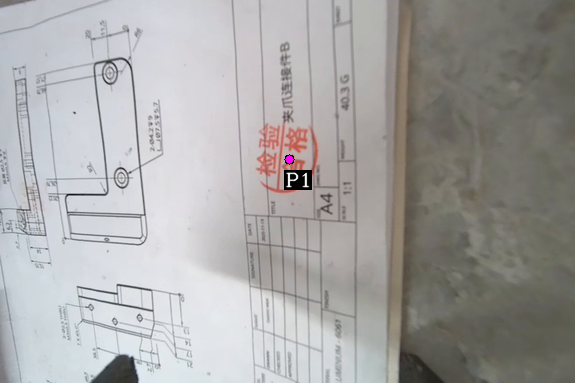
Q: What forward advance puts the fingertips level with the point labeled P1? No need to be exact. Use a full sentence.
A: Along the tool axis, the point labeled P1 sits beyond the tool tip by 4 centimetres.
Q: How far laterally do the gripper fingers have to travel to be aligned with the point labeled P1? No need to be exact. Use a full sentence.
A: The lateral shift required before the jaws line up with the point labeled P1 is 1 centimetre to the right.
